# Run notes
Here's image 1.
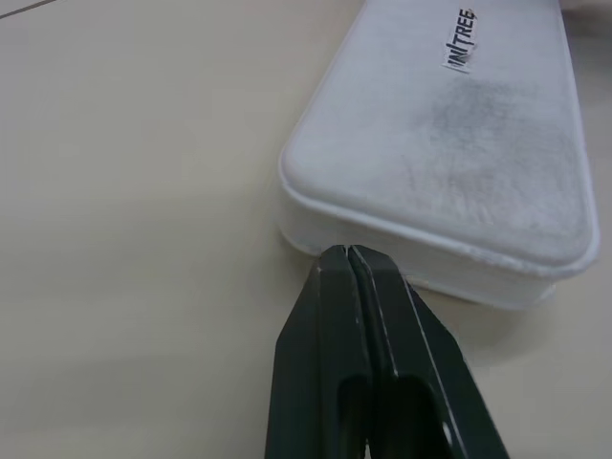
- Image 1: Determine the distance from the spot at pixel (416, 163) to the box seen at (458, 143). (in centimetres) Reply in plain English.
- approx 1.6 cm
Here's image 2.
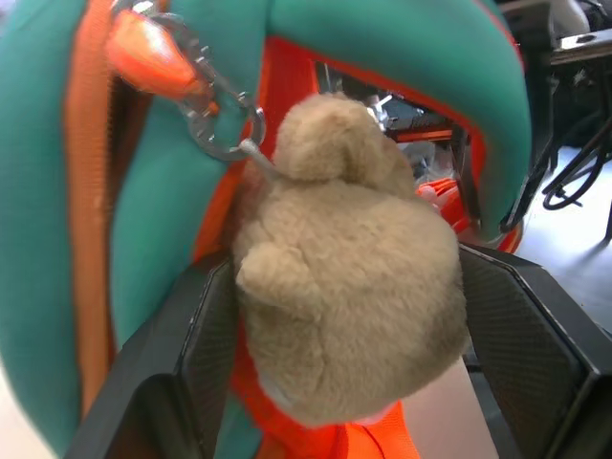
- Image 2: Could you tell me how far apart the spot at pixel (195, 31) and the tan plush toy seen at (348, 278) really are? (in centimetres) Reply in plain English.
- Somewhere around 5.5 cm.
